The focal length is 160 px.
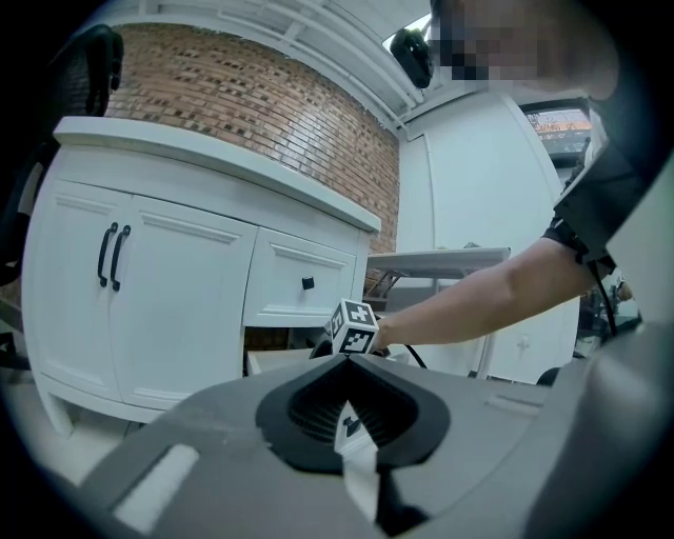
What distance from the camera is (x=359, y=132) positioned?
44.98 inches

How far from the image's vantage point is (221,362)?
270mm

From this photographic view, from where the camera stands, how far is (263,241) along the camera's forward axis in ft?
1.08

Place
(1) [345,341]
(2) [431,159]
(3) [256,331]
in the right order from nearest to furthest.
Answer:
1. (1) [345,341]
2. (3) [256,331]
3. (2) [431,159]

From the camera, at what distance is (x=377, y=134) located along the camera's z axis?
129.0 cm

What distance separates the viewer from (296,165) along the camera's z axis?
841mm

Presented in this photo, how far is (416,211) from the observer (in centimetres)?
131.3

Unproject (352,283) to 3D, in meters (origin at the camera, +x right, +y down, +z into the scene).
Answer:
(0.040, 0.041, 0.486)

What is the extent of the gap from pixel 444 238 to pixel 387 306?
71.9cm

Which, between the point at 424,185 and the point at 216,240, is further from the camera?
the point at 424,185

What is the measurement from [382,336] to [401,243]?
123.9cm

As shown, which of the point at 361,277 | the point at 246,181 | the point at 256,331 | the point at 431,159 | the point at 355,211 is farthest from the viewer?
the point at 431,159

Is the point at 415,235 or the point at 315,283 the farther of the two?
the point at 415,235

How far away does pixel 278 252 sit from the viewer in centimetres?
35.0

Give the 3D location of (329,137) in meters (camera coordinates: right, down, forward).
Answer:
(-0.076, -0.978, 0.965)

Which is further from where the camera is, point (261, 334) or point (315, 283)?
point (261, 334)

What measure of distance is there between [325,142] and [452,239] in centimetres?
117.4

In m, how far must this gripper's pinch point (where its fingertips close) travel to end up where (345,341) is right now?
0.16

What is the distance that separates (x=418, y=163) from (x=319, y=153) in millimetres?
1065

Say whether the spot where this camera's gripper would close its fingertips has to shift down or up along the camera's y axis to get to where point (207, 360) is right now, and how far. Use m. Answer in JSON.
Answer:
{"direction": "down", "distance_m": 0.138}

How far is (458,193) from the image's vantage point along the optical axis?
103.8 centimetres

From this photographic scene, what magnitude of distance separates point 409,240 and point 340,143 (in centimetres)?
98.3

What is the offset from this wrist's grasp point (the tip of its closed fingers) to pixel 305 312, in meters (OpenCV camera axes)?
(-0.093, 0.053, 0.282)

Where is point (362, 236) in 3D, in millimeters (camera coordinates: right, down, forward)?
(77, -113, 512)

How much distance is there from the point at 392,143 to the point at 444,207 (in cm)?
99.2

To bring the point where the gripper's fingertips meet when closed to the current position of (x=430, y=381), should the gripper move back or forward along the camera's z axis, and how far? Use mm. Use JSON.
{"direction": "back", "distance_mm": 48}

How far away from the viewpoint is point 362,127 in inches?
46.01
